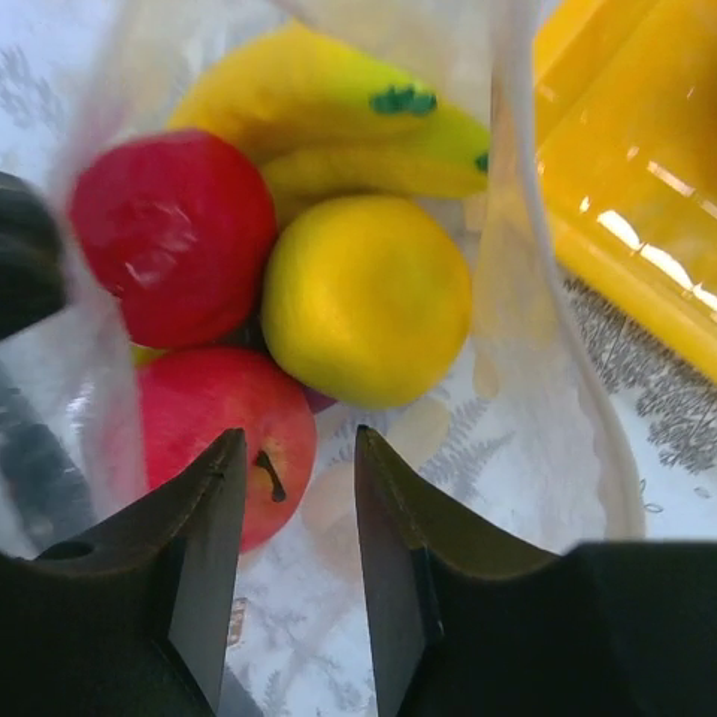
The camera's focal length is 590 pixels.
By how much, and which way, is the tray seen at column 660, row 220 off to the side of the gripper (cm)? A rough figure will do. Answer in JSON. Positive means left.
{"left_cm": -14}
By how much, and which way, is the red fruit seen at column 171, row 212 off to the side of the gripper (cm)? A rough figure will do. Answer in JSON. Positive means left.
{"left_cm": 4}
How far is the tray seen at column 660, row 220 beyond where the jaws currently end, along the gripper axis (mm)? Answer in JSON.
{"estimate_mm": 110}
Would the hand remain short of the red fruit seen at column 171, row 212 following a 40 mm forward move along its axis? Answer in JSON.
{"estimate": true}
